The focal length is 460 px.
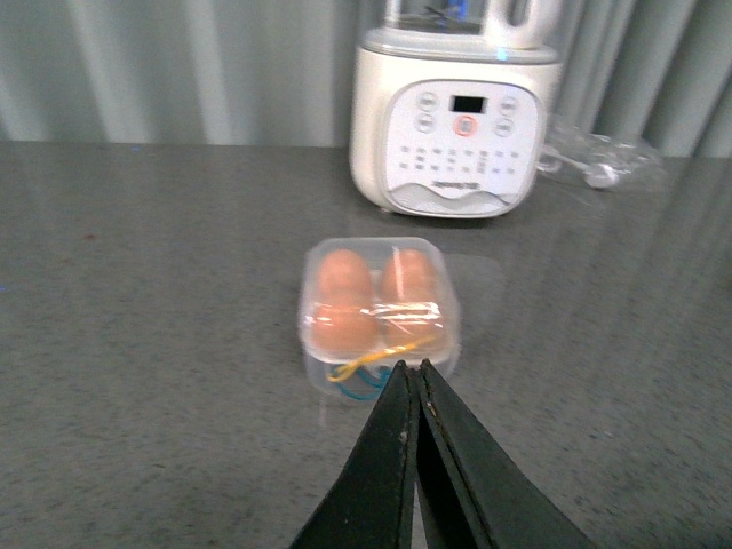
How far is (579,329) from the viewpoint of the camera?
0.36 metres

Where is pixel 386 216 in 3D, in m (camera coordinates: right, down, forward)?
(0.023, -0.073, 0.513)

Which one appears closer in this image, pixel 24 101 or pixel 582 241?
pixel 582 241

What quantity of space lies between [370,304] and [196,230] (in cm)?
26.4

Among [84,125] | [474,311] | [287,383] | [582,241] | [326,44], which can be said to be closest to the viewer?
[287,383]

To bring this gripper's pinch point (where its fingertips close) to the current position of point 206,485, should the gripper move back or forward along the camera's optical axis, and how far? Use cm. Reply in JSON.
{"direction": "forward", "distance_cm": 13.8}

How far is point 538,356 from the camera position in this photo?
1.104ft

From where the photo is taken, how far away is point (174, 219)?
1.605 ft

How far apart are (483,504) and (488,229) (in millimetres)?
466

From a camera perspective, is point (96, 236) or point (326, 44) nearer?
point (96, 236)

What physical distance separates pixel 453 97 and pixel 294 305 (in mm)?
234

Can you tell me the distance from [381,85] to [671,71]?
540 millimetres

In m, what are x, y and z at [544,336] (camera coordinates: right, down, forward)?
(0.140, 0.043, 0.355)

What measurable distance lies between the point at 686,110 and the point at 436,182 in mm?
524

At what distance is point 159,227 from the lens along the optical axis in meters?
0.47

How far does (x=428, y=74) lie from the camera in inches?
15.87

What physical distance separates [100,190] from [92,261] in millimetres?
172

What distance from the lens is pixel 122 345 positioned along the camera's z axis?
0.32 meters

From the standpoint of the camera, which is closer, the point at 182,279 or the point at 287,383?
the point at 287,383

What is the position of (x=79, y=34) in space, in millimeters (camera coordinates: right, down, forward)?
(-387, -334, 612)

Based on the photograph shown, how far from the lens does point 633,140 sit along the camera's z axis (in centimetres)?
61.0

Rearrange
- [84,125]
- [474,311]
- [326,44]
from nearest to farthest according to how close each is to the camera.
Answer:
[474,311]
[326,44]
[84,125]

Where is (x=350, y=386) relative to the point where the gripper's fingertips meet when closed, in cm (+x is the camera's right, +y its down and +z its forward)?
(-1.8, 4.5, 19.0)

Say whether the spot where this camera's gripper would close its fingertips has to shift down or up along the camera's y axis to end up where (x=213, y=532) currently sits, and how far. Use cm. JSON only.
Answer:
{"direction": "down", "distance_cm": 10.1}

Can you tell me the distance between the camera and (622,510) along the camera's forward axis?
0.785ft

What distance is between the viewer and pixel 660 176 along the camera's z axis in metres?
0.61

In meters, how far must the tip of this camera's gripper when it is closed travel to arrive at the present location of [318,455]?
0.18
